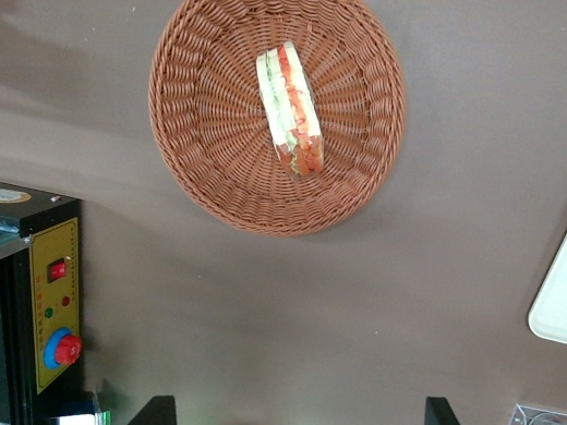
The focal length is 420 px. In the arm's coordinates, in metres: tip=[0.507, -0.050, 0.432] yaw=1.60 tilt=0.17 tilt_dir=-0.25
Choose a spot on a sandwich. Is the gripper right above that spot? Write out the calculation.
Sandwich: pixel (285, 92)
Going straight down, the gripper lands at: (338, 208)
Gap right in the picture ≈ -0.054 m
Gap up in the picture ≈ 0.133 m
Picture right, in the arm's axes = (cos(yaw), sin(yaw)) = (cos(1.60), sin(1.60)) = (-0.029, 1.000)
Picture up, in the arm's axes = (-sin(yaw), cos(yaw)) = (-1.000, -0.029)
Move = gap right × picture right + gap up × picture up = -0.054 × (-0.029, 1.000) + 0.133 × (-1.000, -0.029) = (-0.131, -0.058) m
Goal = tip + move = (0.507, -0.050) + (-0.131, -0.058) = (0.376, -0.108) m
Distance to move = √((-0.131)² + (-0.058)²) = 0.143 m
Lined up (within 0.02 m)? 0.143 ≥ 0.02, so no
